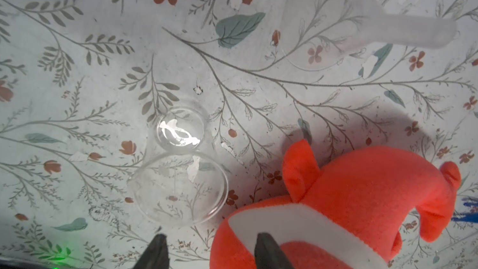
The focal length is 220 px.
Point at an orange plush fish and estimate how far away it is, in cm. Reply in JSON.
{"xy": [341, 215], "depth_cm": 14.7}
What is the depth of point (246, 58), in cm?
14.7
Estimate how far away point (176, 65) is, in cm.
14.3
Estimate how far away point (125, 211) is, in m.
0.190
